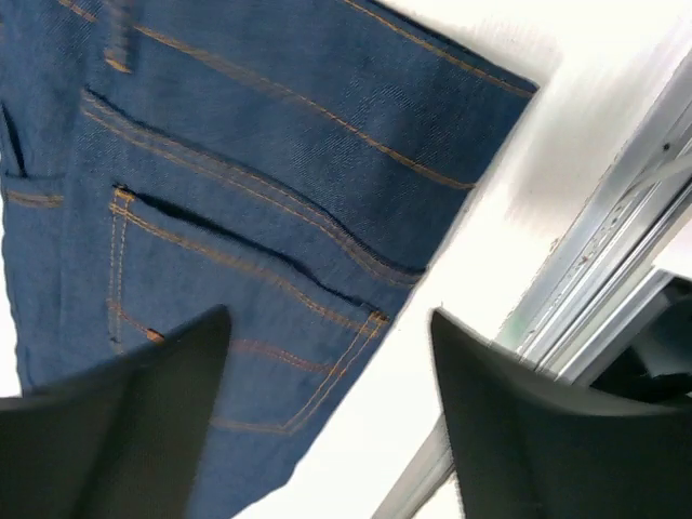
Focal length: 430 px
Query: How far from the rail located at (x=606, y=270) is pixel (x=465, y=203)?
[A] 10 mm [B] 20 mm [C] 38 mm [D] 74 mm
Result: [D] 74 mm
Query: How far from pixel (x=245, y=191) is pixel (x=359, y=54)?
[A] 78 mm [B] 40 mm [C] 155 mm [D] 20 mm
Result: [A] 78 mm
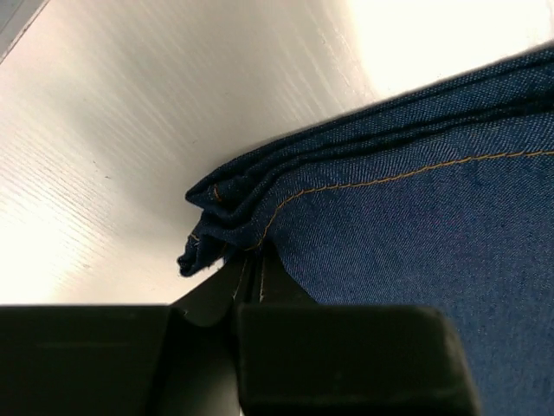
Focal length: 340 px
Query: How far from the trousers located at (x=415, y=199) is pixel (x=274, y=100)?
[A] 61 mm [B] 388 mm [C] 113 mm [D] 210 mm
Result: [A] 61 mm
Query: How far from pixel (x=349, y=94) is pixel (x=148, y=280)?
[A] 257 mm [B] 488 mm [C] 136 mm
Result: [C] 136 mm
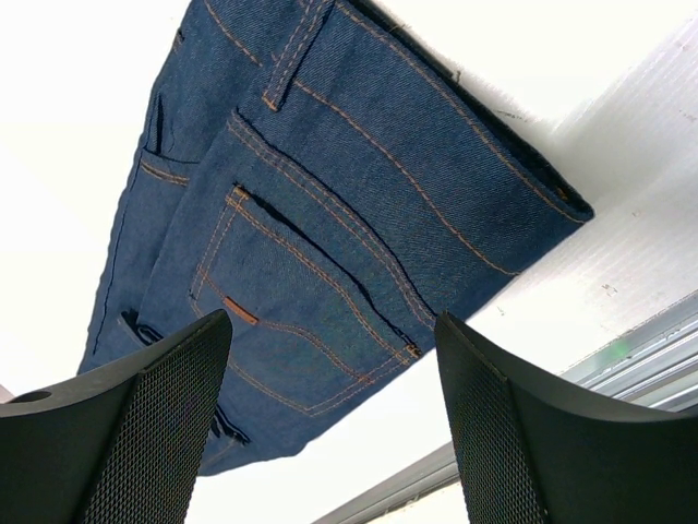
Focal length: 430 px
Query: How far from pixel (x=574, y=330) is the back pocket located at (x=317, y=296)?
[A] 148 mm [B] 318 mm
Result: [A] 148 mm
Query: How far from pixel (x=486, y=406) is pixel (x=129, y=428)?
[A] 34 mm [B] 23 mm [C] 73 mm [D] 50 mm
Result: [C] 73 mm
